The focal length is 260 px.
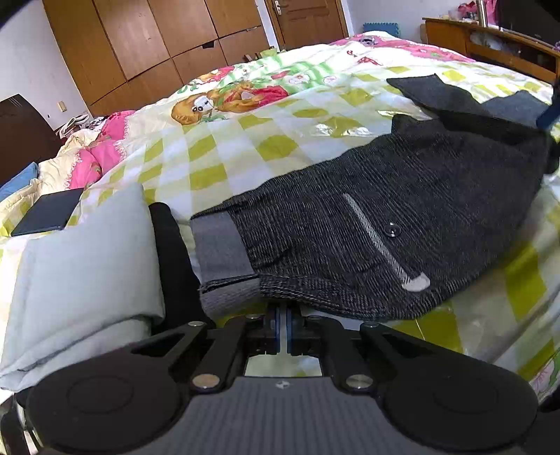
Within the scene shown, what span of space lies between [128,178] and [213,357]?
50.7 centimetres

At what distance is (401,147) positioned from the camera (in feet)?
0.897

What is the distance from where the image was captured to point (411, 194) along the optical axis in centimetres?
22.9

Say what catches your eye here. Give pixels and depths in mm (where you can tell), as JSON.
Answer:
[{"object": "folded pale grey garment", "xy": [84, 273], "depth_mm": 186}, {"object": "dark tablet", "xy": [49, 214]}, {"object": "desk", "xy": [490, 39]}, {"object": "checked bedspread", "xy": [245, 147], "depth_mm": 379}]

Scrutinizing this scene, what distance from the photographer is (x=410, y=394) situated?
0.051 m

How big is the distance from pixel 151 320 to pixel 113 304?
0.109 feet

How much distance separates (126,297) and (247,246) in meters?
0.114

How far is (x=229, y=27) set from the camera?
60.82 inches

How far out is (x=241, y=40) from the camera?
1658mm

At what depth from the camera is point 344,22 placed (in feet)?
6.957

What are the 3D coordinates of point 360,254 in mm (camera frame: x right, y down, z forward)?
(61, 9, 200)

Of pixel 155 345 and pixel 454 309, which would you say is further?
pixel 454 309

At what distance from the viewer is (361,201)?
241 mm

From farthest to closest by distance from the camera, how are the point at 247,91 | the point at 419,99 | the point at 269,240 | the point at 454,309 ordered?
the point at 247,91, the point at 419,99, the point at 269,240, the point at 454,309

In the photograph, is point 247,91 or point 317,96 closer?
point 317,96

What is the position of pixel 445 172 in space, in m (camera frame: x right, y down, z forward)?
(0.174, -0.076, 0.235)

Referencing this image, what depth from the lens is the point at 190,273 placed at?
8.60 inches

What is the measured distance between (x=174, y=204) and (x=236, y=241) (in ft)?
0.441
